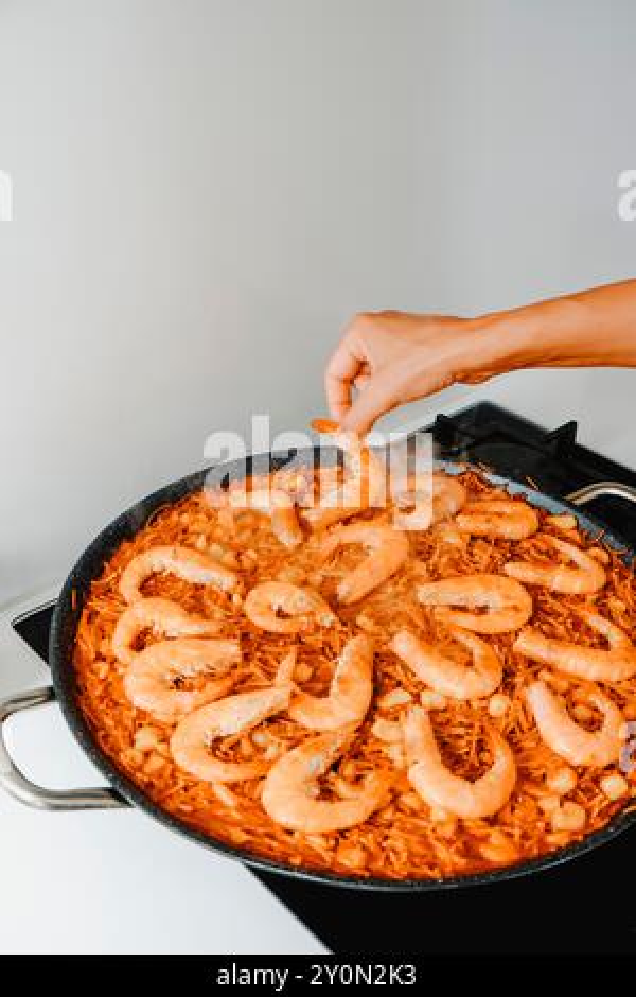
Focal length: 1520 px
[INFO] the prawn with tail near (225, 726) maximum length: 10.3 cm
[INFO] depth of the cooked shrimp near (302, 785): 99.8 cm
[INFO] the prawn with tail near (225, 726) depth value: 103.6 cm
[INFO] the cooked shrimp near (302, 785) span across: 6.4 cm
[INFO] width (the prawn with tail near (225, 726)): 5.9 cm
